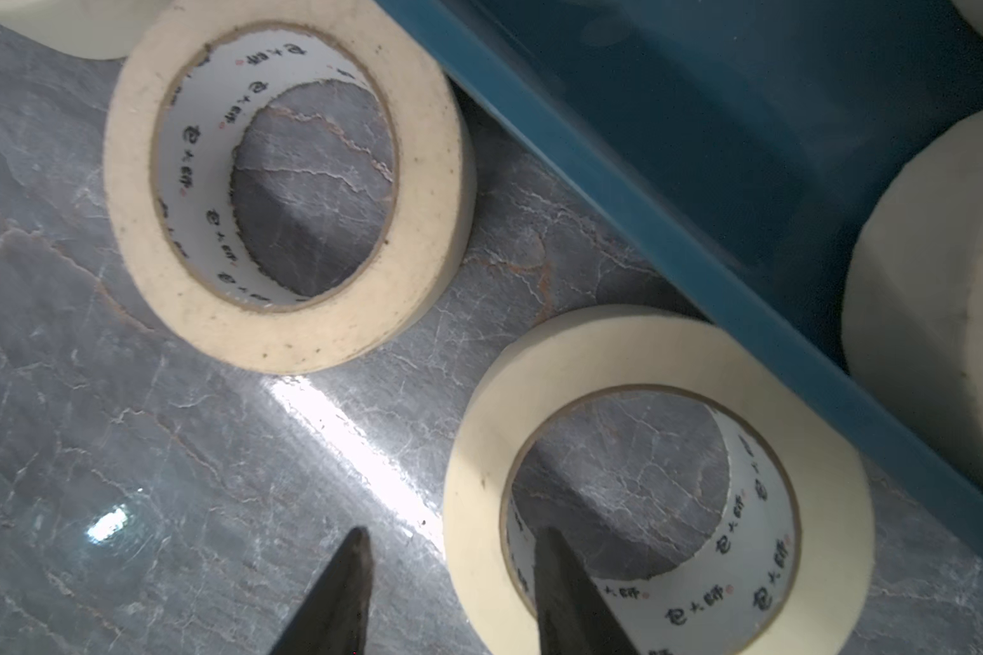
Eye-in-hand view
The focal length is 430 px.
Horizontally, the placed roll @ x=740, y=622 is offset from the gripper to the right.
In the gripper's forward direction, the gap from the tips to the placed roll @ x=740, y=622 measures 1 centimeter.
Measured in the wrist cam image, the placed roll @ x=740, y=622's vertical distance from the end effector's aim line is 4 centimeters down.
